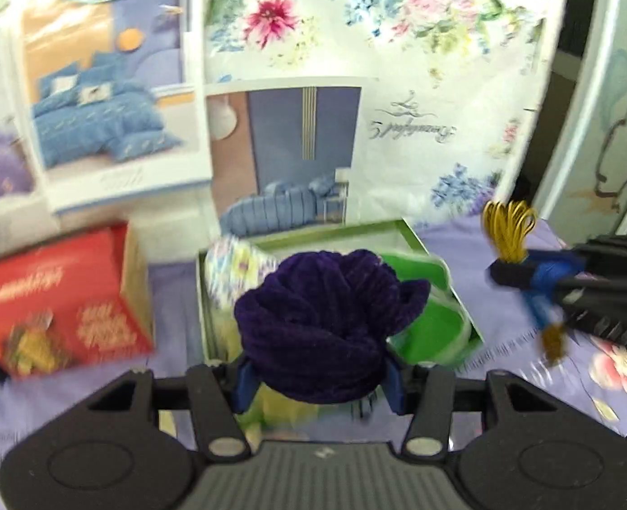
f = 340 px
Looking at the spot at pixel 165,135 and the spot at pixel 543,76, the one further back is the spot at pixel 543,76.
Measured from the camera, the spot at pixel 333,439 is 30.5 cm away.
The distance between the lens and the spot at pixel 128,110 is 28.0 cm.
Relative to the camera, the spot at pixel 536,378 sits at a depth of 34.9 cm.
